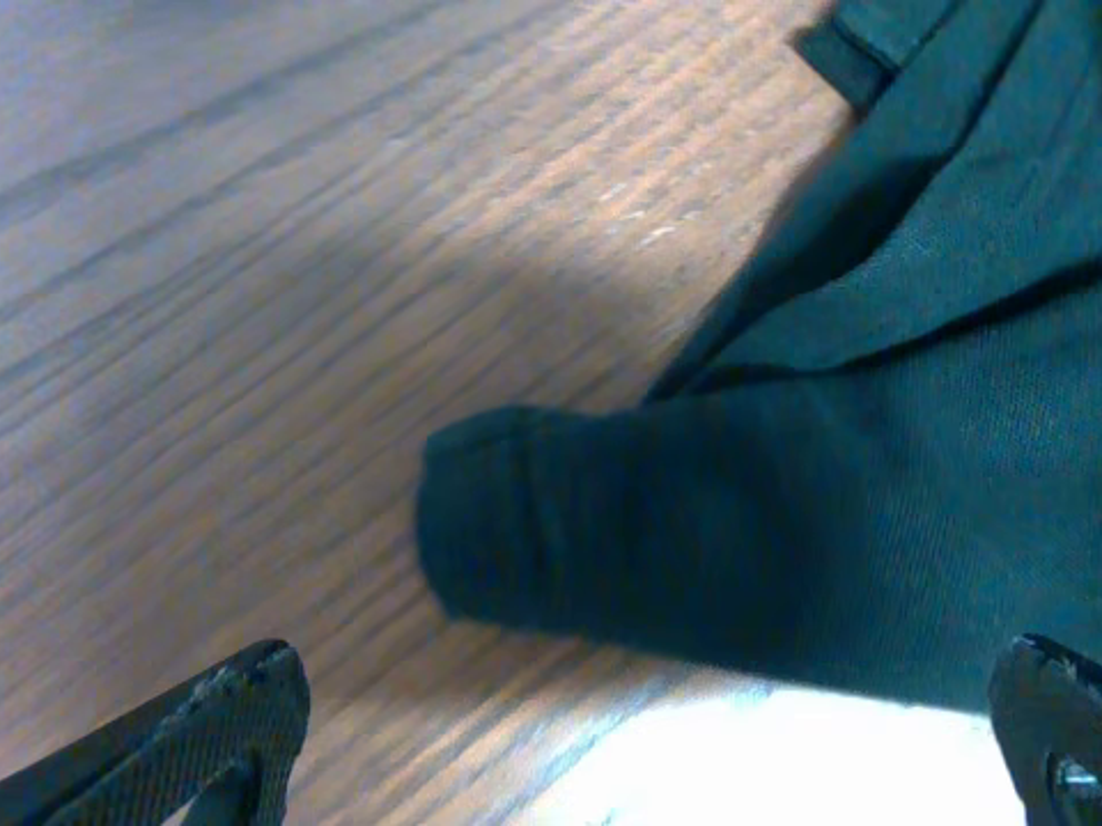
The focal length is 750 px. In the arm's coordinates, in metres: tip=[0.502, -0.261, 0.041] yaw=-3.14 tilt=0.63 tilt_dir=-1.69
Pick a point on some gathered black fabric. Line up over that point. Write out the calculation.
Gathered black fabric: pixel (1006, 423)
Where the gripper would land: (627, 638)
Gap right in the image ≈ 0.073 m
Gap up in the image ≈ 0.040 m
Image right, in the arm's axes = (cos(yaw), sin(yaw)) = (cos(-3.14), sin(-3.14)) = (-1.000, -0.002)
Image up, in the arm's axes = (-sin(yaw), cos(yaw)) = (0.002, -1.000)
Move = gap right * image right + gap up * image up = 0.073 * (-1.000, -0.002) + 0.040 * (0.002, -1.000) = (-0.073, -0.040) m
New position = tip + move = (0.502, -0.261) + (-0.073, -0.040) = (0.429, -0.301) m
Length of the move = sqrt((-0.073)^2 + (-0.040)^2) = 0.083 m
Already lined up (within 0.02 m)? 0.083 >= 0.02, so no
